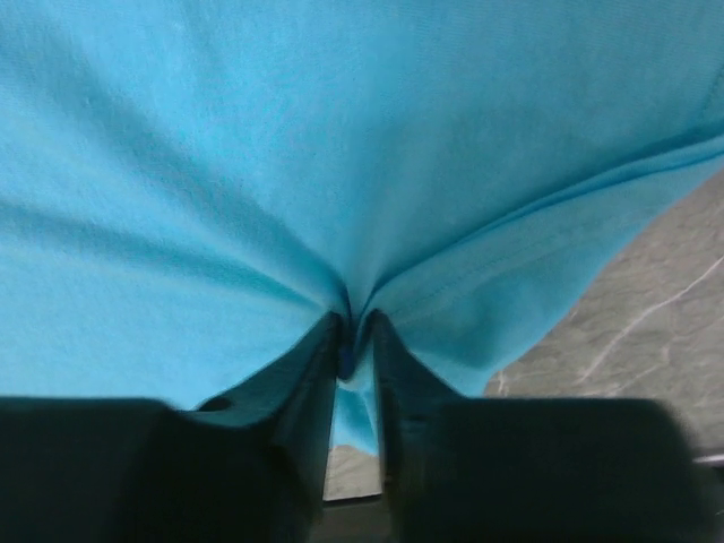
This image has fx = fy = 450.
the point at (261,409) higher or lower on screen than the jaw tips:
lower
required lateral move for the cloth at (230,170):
left
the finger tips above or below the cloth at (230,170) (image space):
below
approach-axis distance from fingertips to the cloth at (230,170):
1.1 cm
